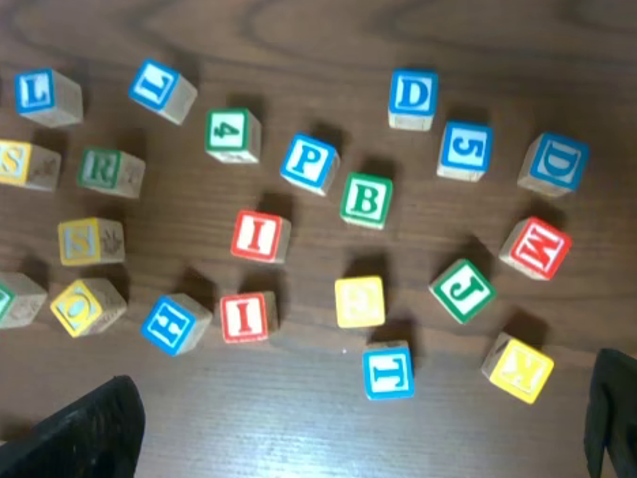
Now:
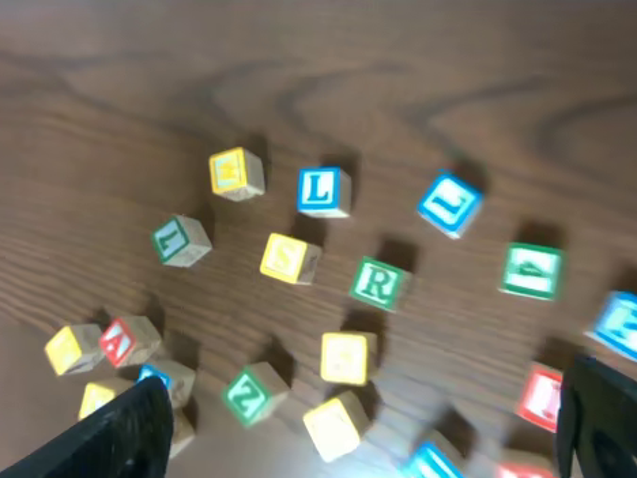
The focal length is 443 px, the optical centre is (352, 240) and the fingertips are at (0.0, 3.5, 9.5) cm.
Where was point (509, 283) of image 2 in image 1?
[213, 145]
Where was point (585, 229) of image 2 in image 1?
[282, 98]
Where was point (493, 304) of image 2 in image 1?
[216, 174]
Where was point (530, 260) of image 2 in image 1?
[224, 122]
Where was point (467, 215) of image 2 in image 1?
[170, 94]
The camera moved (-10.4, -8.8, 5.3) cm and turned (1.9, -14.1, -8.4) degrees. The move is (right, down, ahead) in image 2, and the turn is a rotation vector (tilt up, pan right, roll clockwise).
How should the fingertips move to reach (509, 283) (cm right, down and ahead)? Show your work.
Same point in image 1: (213, 145)
Lens distortion: small
With the camera's turn undone = (213, 145) rotated by (-1.9, 14.1, 8.4) degrees = (340, 153)
Shift in x = 340 - 509 = -169 px
Pixels from centre = 340 - 352 = -12 px
Depth = (focal length * move right - pixels from centre * move ahead) / shift = (443 * (-10.4) - (-12) * 5.3) / (-169) = (-4607.2 - (-63.6)) / (-169) = -4543.6 / (-169) = 26.9 cm
Right of the camera = (x - centre x) * depth / focal length = (509 - 352) * 26.9 / 443 = 9.5 cm
Down from the camera = (y - centre y) * depth / focal length = (283 - 240) * 26.9 / 443 = 2.6 cm
From the fingertips = (right, down, depth) - fingertips = (9.5, 2.6, 26.9) - (0.0, 3.5, 9.5) = (9.5, -0.9, 17.4) cm
Between the fingers? no
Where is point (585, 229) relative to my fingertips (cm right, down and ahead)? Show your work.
Same point in image 1: (282, 98)
Lens distortion: small
With the camera's turn undone = (282, 98) rotated by (-1.9, 14.1, 8.4) degrees = (412, 114)
Shift in x = 412 - 585 = -173 px
Pixels from centre = 412 - 352 = 60 px
Depth = (focal length * move right - pixels from centre * move ahead) / shift = (443 * (-10.4) - 60 * 5.3) / (-173) = (-4607.2 - 318) / (-173) = -4925.2 / (-173) = 28.5 cm
Right of the camera = (x - centre x) * depth / focal length = (585 - 352) * 28.5 / 443 = 15.0 cm
Down from the camera = (y - centre y) * depth / focal length = (229 - 240) * 28.5 / 443 = -0.7 cm
From the fingertips = (right, down, depth) - fingertips = (15.0, -0.7, 28.5) - (0.0, 3.5, 9.5) = (15.0, -4.2, 19.0) cm
Between the fingers? no
